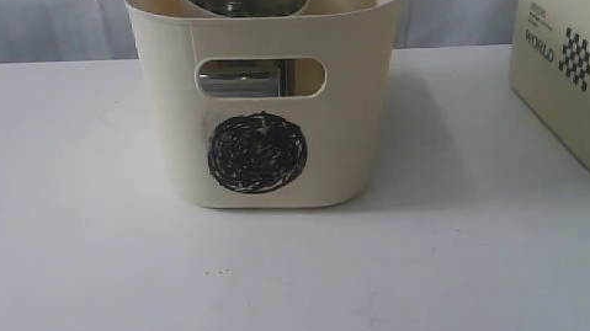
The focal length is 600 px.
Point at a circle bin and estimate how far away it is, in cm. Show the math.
Position in the image: (298, 149)
Endpoints: (145, 84), (386, 84)
Size in the image = 386 - 145 = 241 px
True size ≈ 15.7 cm
Distance from the camera = focal length * true size / size in the image = 600 * 15.7 / 241 = 39.1 cm
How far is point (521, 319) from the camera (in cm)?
34.4
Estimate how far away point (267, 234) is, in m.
0.419
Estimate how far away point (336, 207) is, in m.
0.445
